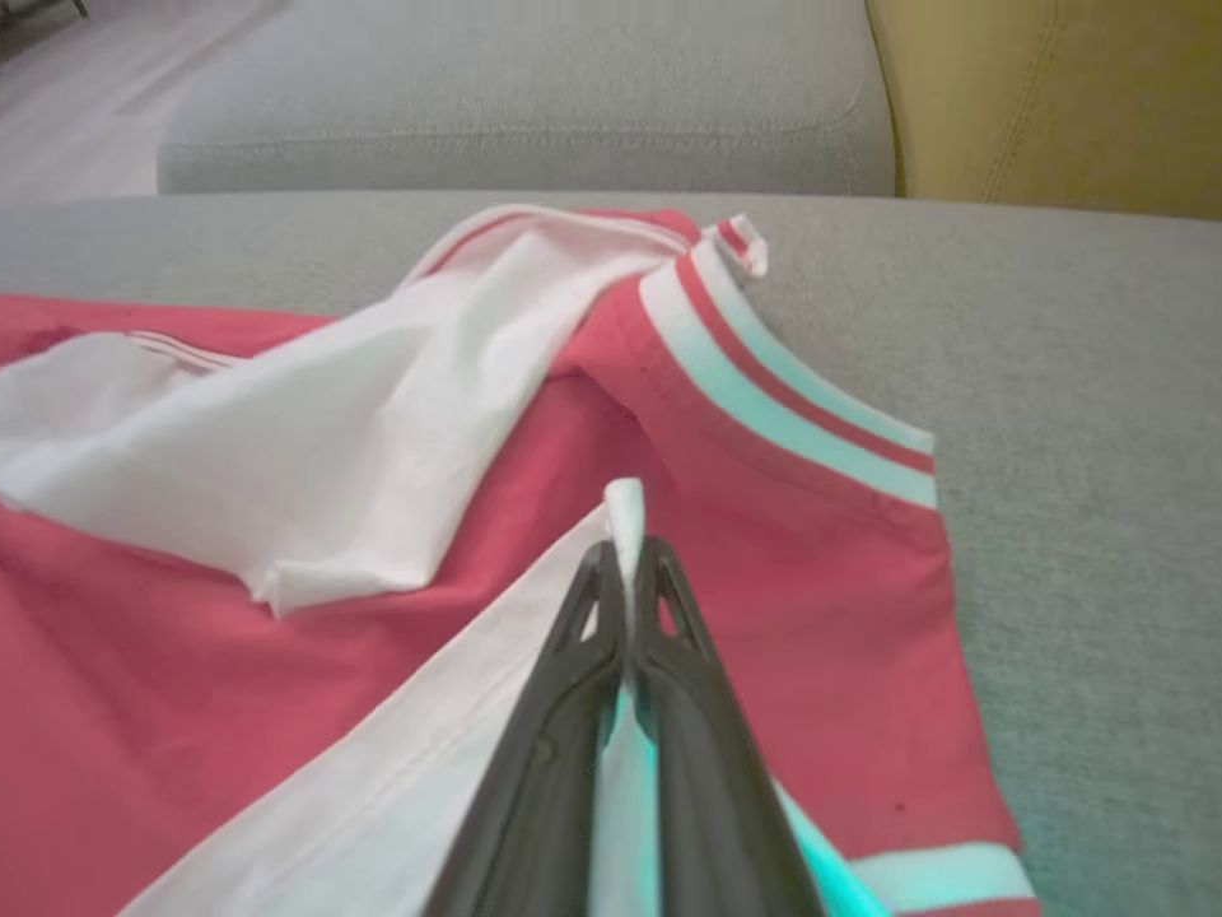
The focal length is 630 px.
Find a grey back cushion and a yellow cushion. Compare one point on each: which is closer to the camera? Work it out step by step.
Grey back cushion: pixel (517, 88), depth ≈ 40.7 cm
Yellow cushion: pixel (1155, 102), depth ≈ 28.5 cm
Comparison: 28.5 < 40.7
Answer: yellow cushion
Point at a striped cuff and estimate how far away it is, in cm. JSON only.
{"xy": [787, 395], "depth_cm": 12.0}
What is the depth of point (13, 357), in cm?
18.0
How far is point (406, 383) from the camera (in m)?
0.130
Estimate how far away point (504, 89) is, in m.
0.407
